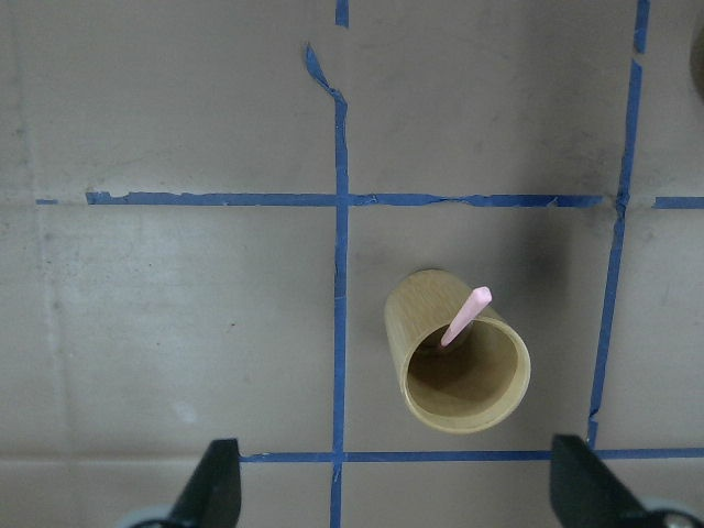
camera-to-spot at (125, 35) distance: 38.9 centimeters
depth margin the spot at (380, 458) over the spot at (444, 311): 14.9 centimeters
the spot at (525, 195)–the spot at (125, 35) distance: 34.1 centimeters
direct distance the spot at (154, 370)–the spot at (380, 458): 22.0 centimeters
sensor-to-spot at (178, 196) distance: 41.6 centimeters
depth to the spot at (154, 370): 44.8 centimeters
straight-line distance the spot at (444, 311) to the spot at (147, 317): 26.2 centimeters
